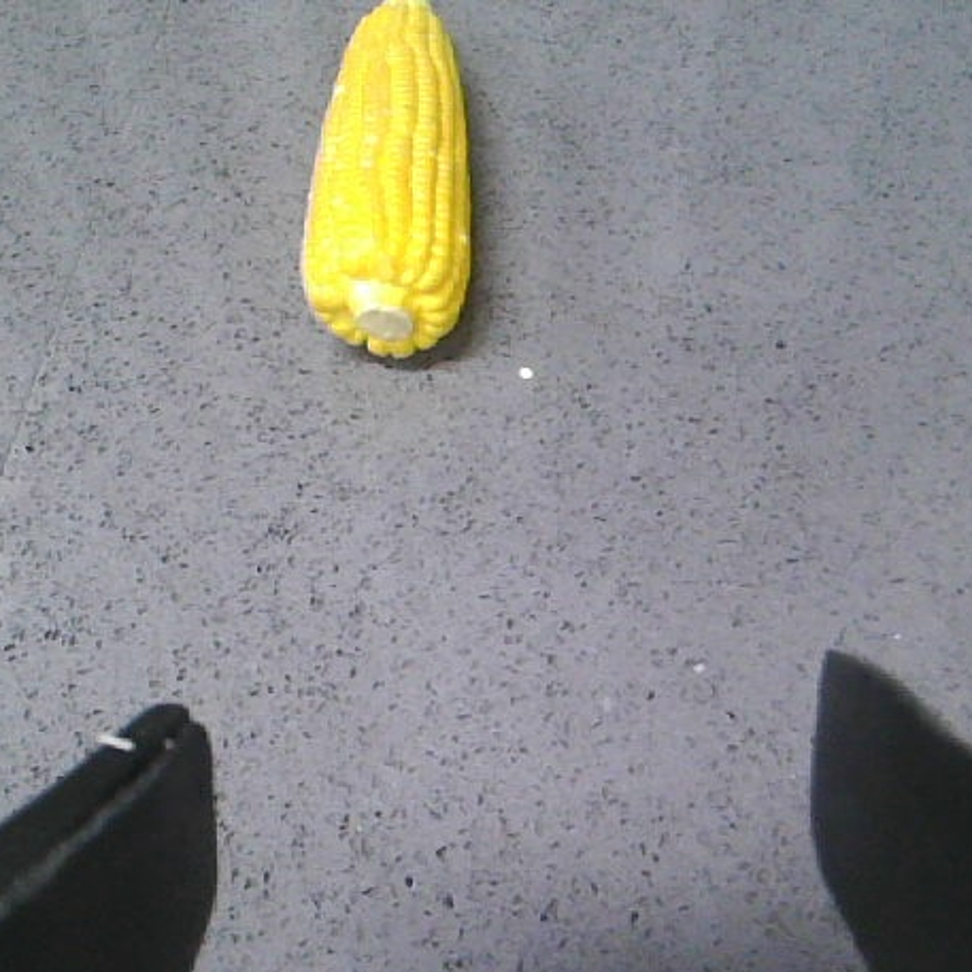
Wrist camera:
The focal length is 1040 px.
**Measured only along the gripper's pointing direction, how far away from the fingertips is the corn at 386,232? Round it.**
Estimated 21cm.

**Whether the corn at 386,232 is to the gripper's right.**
No.

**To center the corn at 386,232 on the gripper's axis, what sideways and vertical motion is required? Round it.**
Move the gripper 4cm left and 3cm up.

